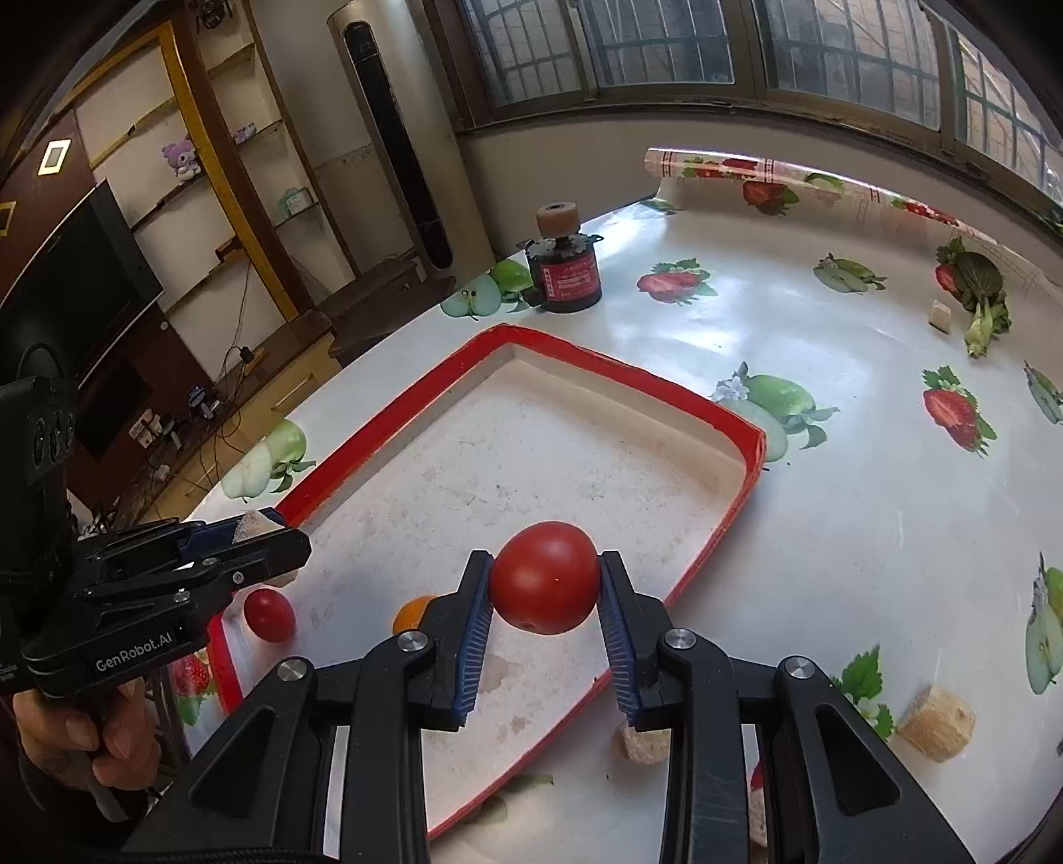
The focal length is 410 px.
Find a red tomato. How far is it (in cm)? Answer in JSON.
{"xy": [544, 586], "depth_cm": 10.3}
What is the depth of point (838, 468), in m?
0.185
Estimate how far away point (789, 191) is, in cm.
35.4
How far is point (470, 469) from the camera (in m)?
0.242
